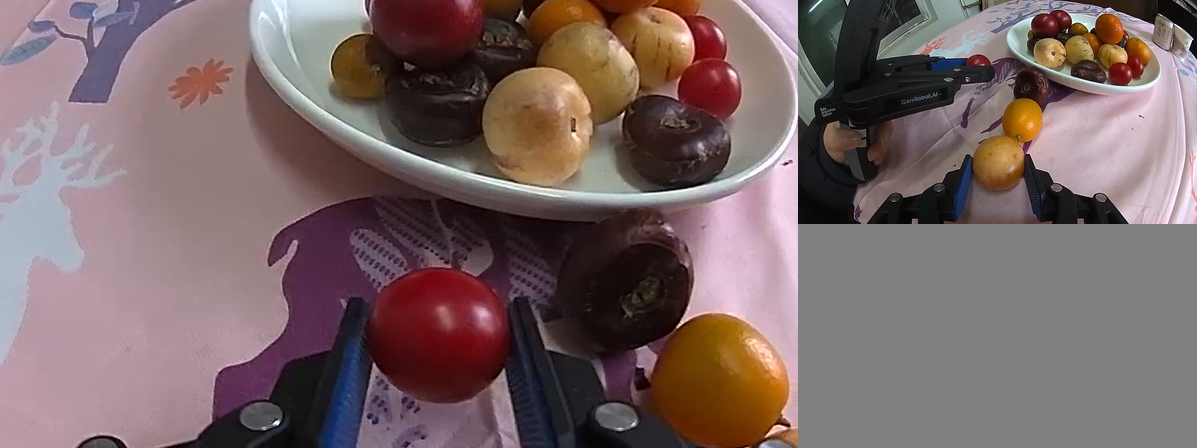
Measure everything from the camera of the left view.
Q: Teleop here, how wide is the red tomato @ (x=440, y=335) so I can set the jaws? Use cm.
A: 2.9 cm
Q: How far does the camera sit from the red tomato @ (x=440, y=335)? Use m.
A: 0.104 m
